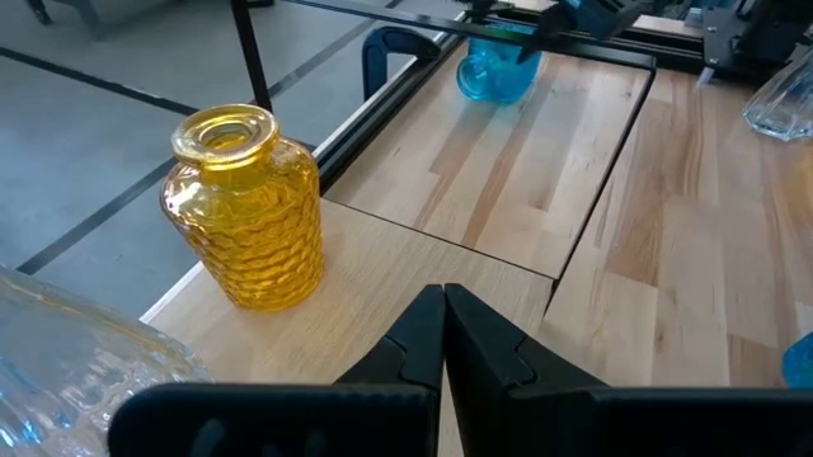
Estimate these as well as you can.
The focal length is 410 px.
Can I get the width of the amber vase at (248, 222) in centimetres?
7.2cm
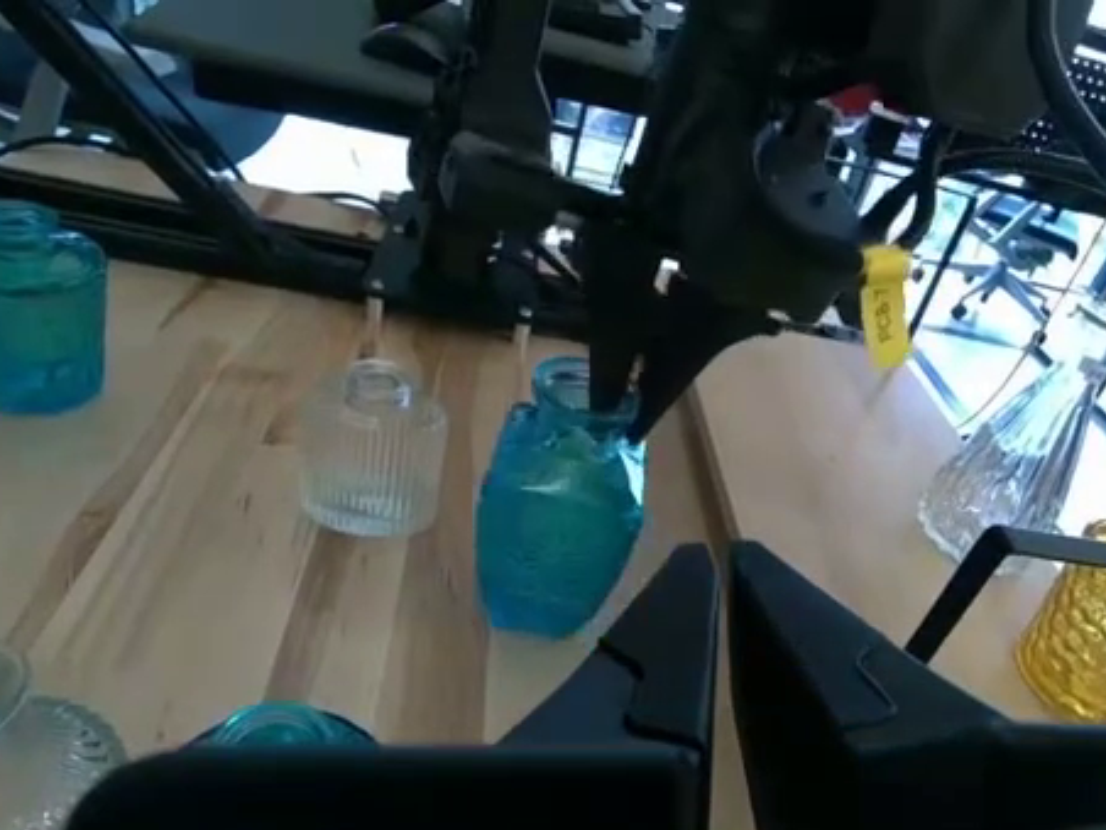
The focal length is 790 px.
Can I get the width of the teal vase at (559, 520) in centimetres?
6.7cm
